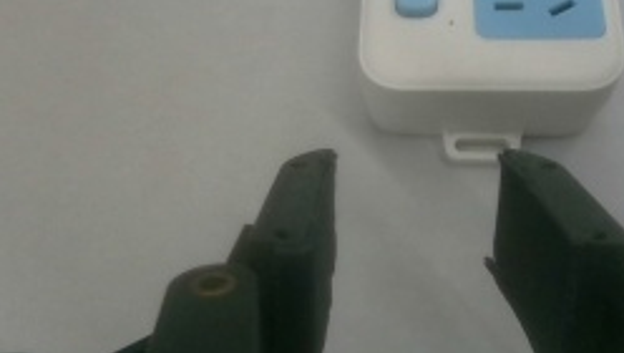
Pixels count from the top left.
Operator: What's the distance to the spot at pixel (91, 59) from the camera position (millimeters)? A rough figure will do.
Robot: 196
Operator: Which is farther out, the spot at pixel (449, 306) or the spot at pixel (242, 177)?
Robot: spot at pixel (242, 177)
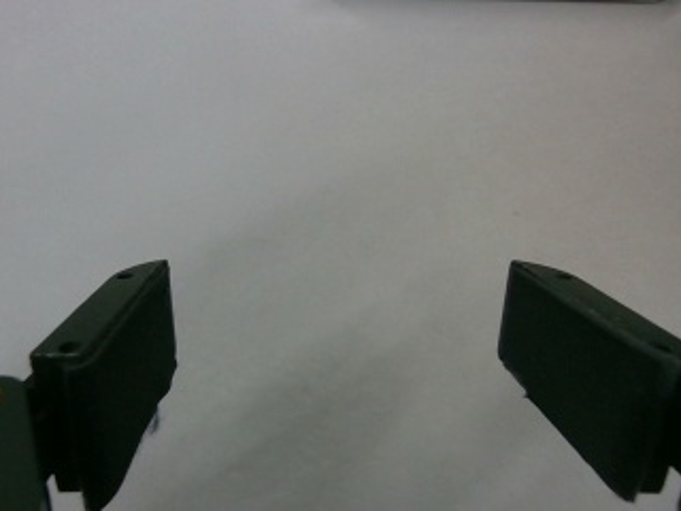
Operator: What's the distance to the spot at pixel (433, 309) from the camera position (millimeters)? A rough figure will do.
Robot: 146
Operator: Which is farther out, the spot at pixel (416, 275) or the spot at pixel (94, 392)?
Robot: spot at pixel (416, 275)
